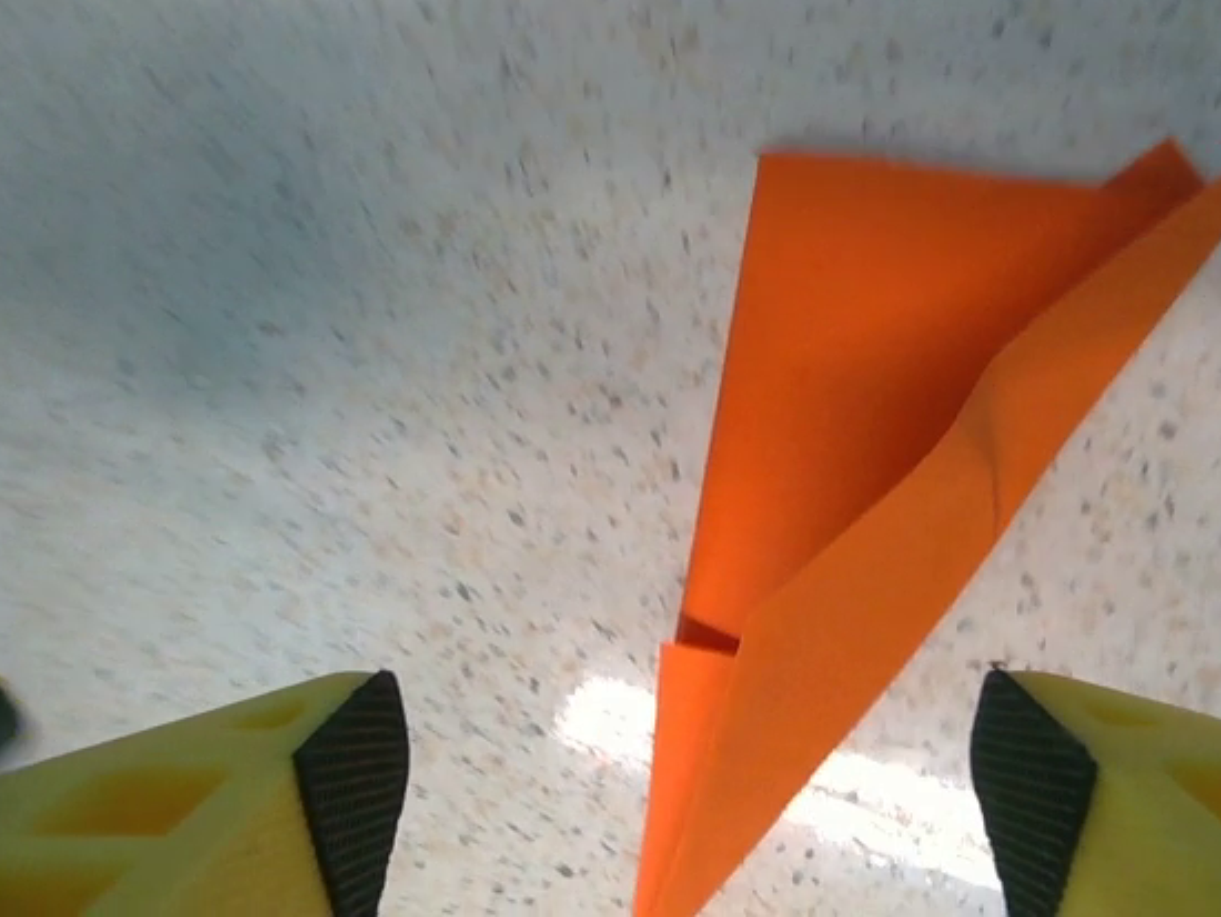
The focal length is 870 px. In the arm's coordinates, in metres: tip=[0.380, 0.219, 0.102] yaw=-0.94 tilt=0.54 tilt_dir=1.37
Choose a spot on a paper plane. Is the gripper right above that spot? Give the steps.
Paper plane: at (895, 429)
Going straight down, the gripper lands at: (856, 533)
Offset right in the image ≈ 0.008 m
Offset up in the image ≈ 0.020 m
Image right, in the arm's axes = (cos(yaw), sin(yaw)) = (cos(-0.94), sin(-0.94)) = (0.590, -0.808)
Image up, in the arm's axes = (-sin(yaw), cos(yaw)) = (0.808, 0.590)
Move = offset right * image right + offset up * image up = 0.008 * (0.590, -0.808) + 0.020 * (0.808, 0.590) = (0.021, 0.005) m
Goal = tip + move = (0.380, 0.219) + (0.021, 0.005) = (0.401, 0.224) m
Distance to move = sqrt(0.021^2 + 0.005^2) = 0.022 m
Lined up (within 0.02 m)? 0.022 >= 0.02, so no
